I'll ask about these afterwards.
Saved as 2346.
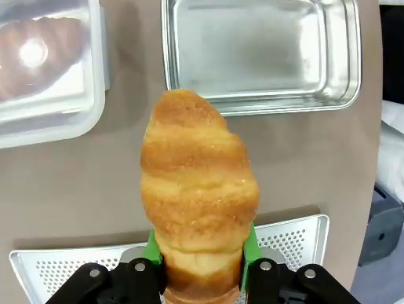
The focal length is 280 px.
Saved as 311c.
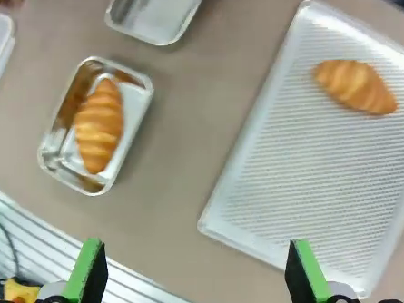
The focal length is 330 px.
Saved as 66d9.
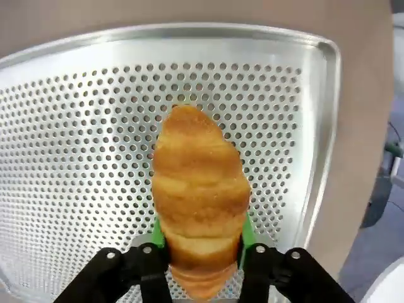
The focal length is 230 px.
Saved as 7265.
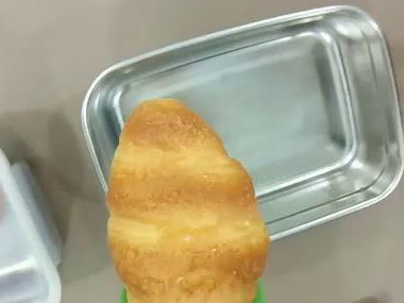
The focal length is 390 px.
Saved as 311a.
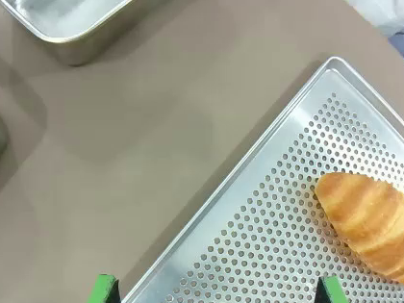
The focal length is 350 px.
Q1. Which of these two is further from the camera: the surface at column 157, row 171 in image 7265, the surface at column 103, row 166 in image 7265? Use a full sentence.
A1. Of the surface at column 157, row 171 in image 7265 and the surface at column 103, row 166 in image 7265, the more remote from the camera is the surface at column 103, row 166 in image 7265.

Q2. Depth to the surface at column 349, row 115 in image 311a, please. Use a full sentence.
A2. Measured from the camera, the surface at column 349, row 115 in image 311a is 11.9 inches away.

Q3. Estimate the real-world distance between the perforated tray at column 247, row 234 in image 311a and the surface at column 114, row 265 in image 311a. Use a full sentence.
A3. The Euclidean distance from the perforated tray at column 247, row 234 in image 311a to the surface at column 114, row 265 in image 311a measures 4.1 inches.

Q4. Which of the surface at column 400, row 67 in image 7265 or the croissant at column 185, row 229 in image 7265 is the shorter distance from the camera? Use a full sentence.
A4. The nearer to the camera, of the surface at column 400, row 67 in image 7265 and the croissant at column 185, row 229 in image 7265, is the croissant at column 185, row 229 in image 7265.

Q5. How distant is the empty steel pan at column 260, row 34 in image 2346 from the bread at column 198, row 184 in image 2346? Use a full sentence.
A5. distance from the bread at column 198, row 184 in image 2346 to the empty steel pan at column 260, row 34 in image 2346 is roughly 8.6 inches

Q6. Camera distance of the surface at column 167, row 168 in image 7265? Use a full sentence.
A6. The z-distance from the camera to the surface at column 167, row 168 in image 7265 is 4.3 inches.

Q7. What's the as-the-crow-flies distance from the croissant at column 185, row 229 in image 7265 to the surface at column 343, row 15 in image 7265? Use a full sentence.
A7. The distance from the croissant at column 185, row 229 in image 7265 to the surface at column 343, row 15 in image 7265 is 6.9 inches.

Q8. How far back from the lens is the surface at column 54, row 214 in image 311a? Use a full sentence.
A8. The camera sees the surface at column 54, row 214 in image 311a at a depth of 9.6 inches.

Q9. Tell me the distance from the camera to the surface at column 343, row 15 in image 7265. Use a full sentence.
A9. The camera's distance to the surface at column 343, row 15 in image 7265 comes out to 8.4 inches.

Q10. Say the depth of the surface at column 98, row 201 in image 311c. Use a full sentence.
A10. The surface at column 98, row 201 in image 311c is at a depth of 19.8 inches.

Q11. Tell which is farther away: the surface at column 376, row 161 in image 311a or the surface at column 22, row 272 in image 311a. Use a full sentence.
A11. Ranking the surface at column 376, row 161 in image 311a and the surface at column 22, row 272 in image 311a by depth, the farther comes out as the surface at column 376, row 161 in image 311a.

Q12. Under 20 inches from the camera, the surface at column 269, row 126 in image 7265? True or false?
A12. True.

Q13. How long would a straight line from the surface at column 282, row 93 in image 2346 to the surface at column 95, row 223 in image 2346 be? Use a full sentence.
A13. The Euclidean distance from the surface at column 282, row 93 in image 2346 to the surface at column 95, row 223 in image 2346 measures 9.7 inches.

